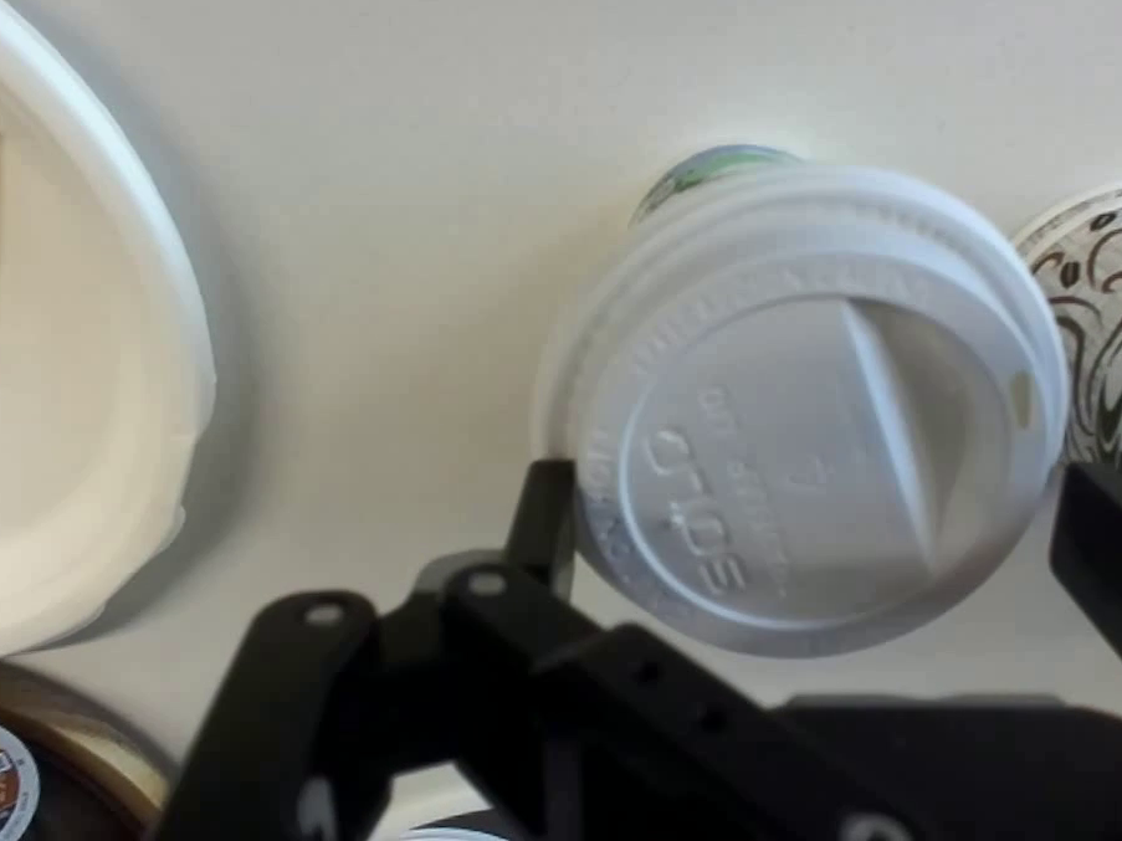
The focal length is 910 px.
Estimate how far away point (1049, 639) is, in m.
0.32
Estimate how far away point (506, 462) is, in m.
0.28
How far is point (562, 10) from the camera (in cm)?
22.9
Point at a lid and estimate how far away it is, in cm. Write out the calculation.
Position in the image: (805, 379)
Edges: (651, 611), (964, 205)
Apparent span = sqrt((964 - 651)^2 + (611 - 205)^2) = 513 px
Actual span: about 8.5 cm
Depth = focal length * actual span / apparent span = 910 * 8.5 / 513 = 15.1 cm
